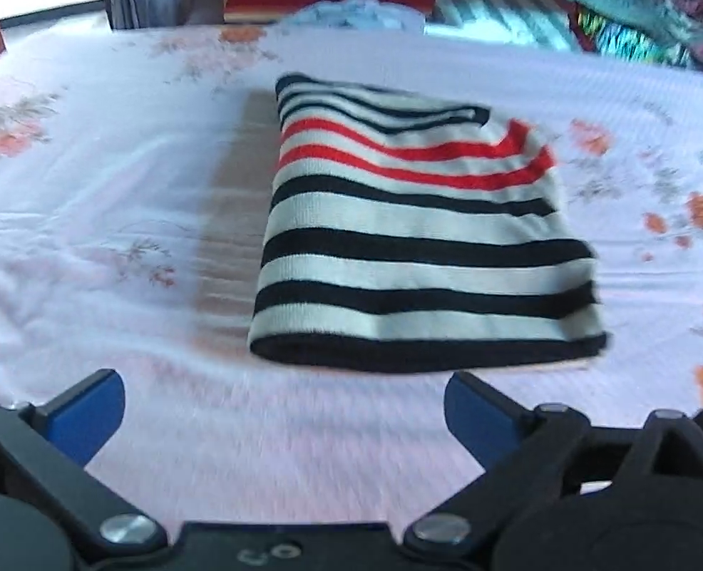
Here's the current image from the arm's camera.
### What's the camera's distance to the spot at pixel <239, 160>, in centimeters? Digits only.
44

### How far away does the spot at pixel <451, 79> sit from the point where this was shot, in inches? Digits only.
22

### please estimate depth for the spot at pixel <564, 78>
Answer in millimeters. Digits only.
573

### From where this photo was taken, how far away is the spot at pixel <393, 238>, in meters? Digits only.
0.33

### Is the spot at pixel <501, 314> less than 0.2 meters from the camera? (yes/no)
no

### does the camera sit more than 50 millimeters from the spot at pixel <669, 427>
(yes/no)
yes

